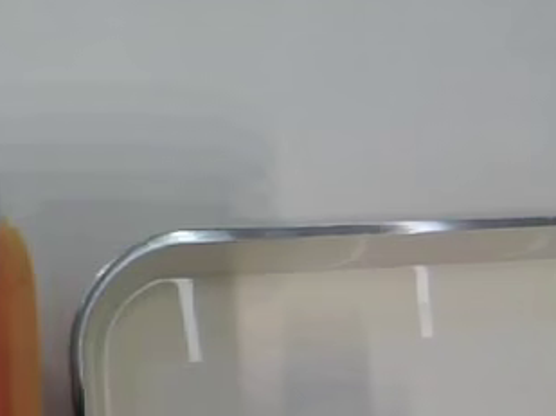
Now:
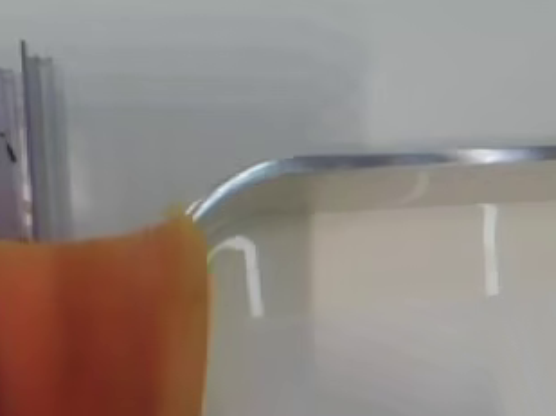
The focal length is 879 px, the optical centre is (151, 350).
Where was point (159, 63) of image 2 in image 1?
[79, 154]
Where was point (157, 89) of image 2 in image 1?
[77, 174]
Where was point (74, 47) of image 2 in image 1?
[7, 140]
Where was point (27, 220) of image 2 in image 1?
out of view
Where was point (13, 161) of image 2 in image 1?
out of view
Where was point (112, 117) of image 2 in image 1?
[40, 198]
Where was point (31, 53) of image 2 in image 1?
out of view
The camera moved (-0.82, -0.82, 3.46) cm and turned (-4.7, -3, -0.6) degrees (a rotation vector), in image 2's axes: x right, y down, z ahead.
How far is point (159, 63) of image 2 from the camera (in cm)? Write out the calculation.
Match in image 1: (79, 154)
Lens distortion: small
Corrected for the turn = (79, 154) rotated by (4.7, 3, 0.6) degrees = (127, 77)
Shift in x = 127 − 159 = -32 px
Pixels from centre = 127 − 151 = -24 px
Depth = (focal length × move right − pixels from centre × move ahead) / shift = (879 × (-0.82) − (-24) × 3.46) / (-32) = (-720.78 − (-83.04)) / (-32) = -637.74 / (-32) = 19.9 cm
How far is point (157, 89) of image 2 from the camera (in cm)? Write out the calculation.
Match in image 1: (77, 174)
Lens distortion: small
Corrected for the turn = (77, 174) rotated by (4.7, 3, 0.6) degrees = (124, 98)
Shift in x = 124 − 157 = -33 px
Pixels from centre = 124 − 151 = -27 px
Depth = (focal length × move right − pixels from centre × move ahead) / shift = (879 × (-0.82) − (-27) × 3.46) / (-33) = (-720.78 − (-93.42)) / (-33) = -627.36 / (-33) = 19.0 cm
